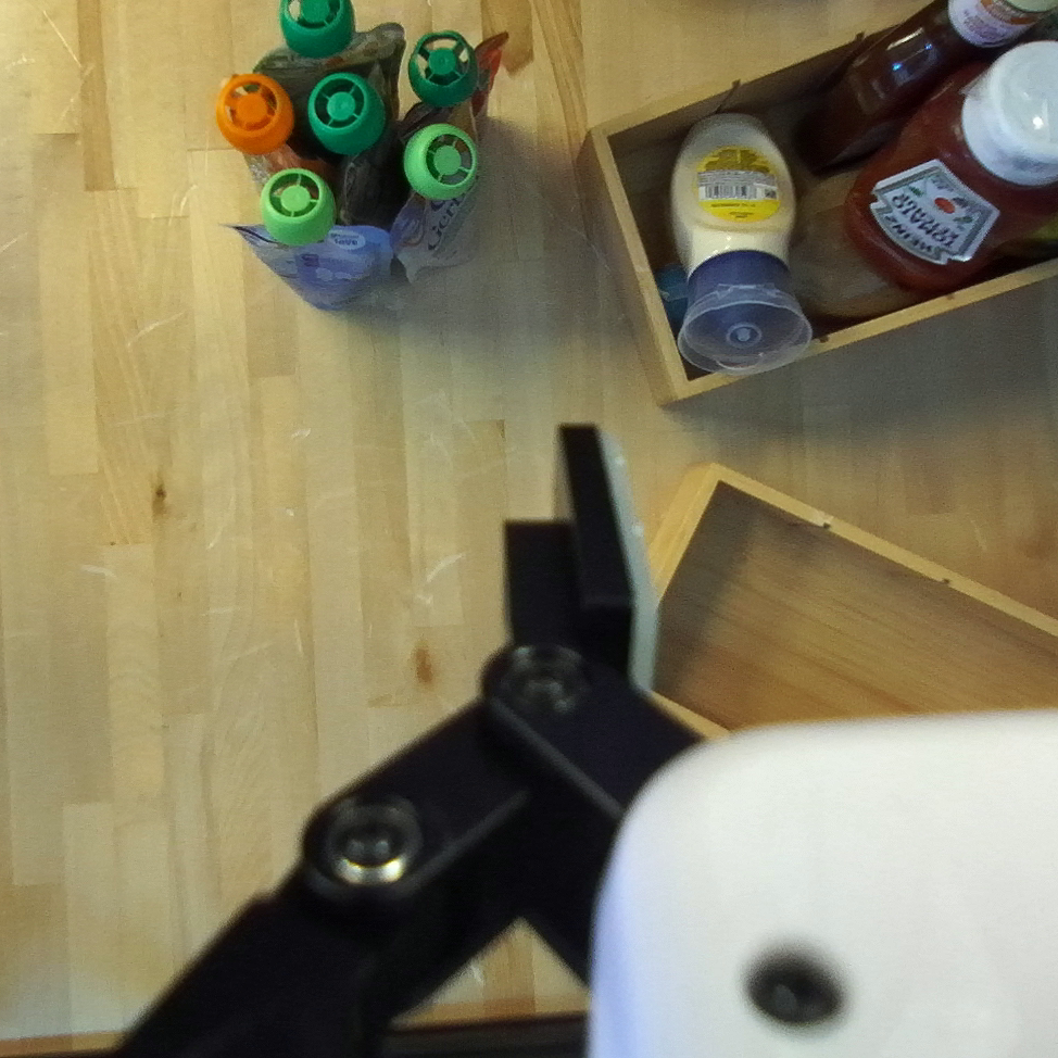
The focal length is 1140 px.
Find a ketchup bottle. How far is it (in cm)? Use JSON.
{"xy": [956, 192], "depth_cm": 50.1}
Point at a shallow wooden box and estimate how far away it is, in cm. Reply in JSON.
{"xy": [630, 147], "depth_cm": 60.8}
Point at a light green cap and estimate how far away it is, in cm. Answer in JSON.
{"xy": [297, 204], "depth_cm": 48.9}
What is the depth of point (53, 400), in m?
0.630
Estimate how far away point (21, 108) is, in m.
0.634
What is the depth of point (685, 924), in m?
0.068
